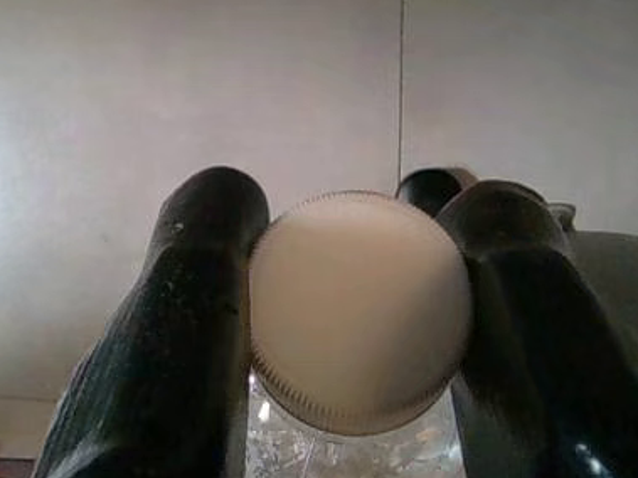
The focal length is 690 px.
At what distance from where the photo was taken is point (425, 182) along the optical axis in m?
0.624

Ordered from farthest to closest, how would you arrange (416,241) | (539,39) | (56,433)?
1. (539,39)
2. (416,241)
3. (56,433)

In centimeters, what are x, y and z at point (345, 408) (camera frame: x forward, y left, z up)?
(7.9, -0.3, -1.9)

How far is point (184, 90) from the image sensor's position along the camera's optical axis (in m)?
0.652

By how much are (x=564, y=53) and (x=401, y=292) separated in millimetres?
596

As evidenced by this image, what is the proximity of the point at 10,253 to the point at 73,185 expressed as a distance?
0.326 feet

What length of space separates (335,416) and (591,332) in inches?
1.14

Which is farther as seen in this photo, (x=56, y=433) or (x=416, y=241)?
(x=416, y=241)

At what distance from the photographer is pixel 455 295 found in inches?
3.28

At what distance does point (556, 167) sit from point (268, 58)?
0.929ft

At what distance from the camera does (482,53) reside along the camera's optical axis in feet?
2.029

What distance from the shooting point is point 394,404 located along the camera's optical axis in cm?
7.9

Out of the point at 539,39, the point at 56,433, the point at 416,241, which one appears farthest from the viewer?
the point at 539,39

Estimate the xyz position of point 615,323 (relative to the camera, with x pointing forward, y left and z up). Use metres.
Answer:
(0.071, -0.030, -0.008)

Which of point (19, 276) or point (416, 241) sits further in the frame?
point (19, 276)

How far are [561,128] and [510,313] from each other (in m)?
0.597

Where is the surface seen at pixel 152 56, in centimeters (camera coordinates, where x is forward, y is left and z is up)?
(64.9, 16.1, 17.6)

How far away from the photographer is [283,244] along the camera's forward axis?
0.290 feet

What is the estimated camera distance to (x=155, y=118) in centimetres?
66.1

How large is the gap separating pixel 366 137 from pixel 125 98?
0.780 ft

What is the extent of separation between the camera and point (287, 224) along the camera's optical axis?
91 millimetres

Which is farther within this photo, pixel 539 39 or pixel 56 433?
pixel 539 39

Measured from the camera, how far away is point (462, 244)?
89mm
